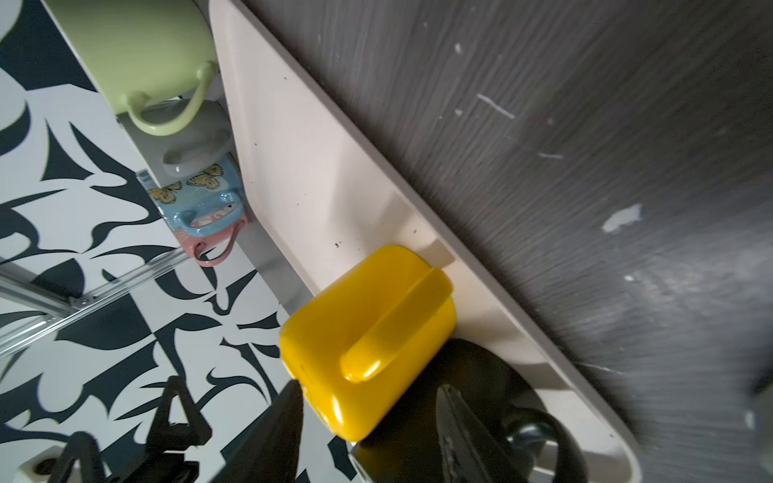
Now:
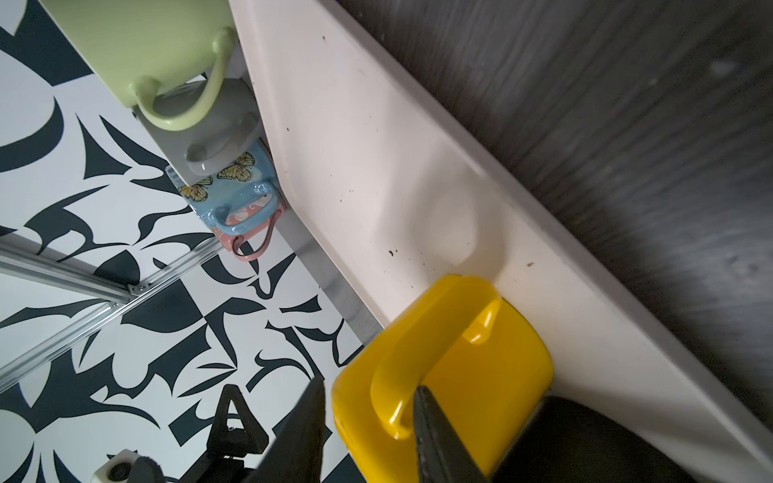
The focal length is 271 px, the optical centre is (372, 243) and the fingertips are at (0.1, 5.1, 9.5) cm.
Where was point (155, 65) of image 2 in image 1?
[147, 82]
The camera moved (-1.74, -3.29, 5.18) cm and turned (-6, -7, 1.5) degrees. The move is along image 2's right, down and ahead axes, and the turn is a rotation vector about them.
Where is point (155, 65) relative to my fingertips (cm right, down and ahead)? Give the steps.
Match in image 1: (147, 82)
Lens distortion: small
Corrected for the turn = (147, 82) rotated by (6, 7, -1.5) degrees = (181, 64)
Shift in x = 181 − 155 = 26 px
Pixels from centre = 181 − 372 = -191 px
Depth = (focal length × move right − pixels from centre × move ahead) ÷ shift = (271 × (-1.74) − (-191) × 5.18) ÷ 26 = (-471.54 − (-989.38)) ÷ 26 = 517.84 ÷ 26 = 19.9 cm
Right of the camera ≈ -16.0 cm
Down from the camera ≈ -12.2 cm
From the fingertips = (right, down, depth) − fingertips = (-16.0, -12.2, 19.9) − (0.1, 5.1, 9.5) = (-16.1, -17.3, 10.4) cm
Between the fingers? no
